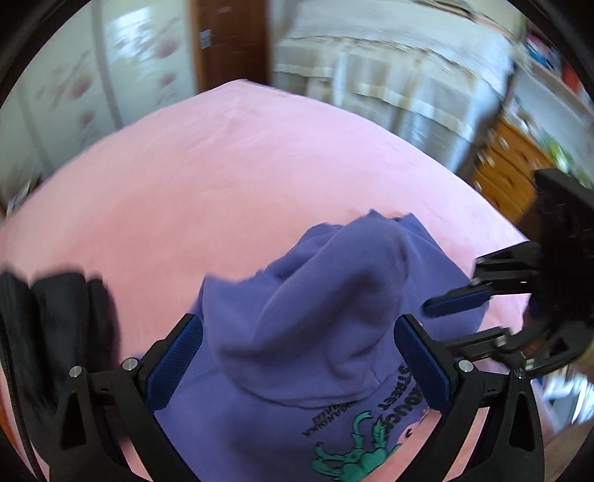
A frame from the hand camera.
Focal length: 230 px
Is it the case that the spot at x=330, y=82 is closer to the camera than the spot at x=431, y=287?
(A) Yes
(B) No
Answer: B
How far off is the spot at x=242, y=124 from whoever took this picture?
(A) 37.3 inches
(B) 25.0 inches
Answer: B
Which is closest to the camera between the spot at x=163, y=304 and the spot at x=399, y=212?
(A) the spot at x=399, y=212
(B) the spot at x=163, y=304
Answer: B
